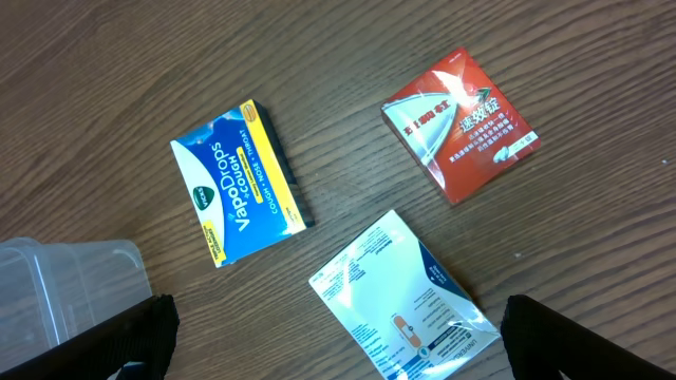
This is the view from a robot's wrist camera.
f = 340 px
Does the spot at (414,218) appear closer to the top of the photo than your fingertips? yes
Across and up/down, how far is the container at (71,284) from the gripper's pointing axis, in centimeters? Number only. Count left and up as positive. (17.3, -7.8)
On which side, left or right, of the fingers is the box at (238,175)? left
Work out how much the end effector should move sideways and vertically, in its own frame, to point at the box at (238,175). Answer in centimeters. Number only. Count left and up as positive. (7.7, -3.1)
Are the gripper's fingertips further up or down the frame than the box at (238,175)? down
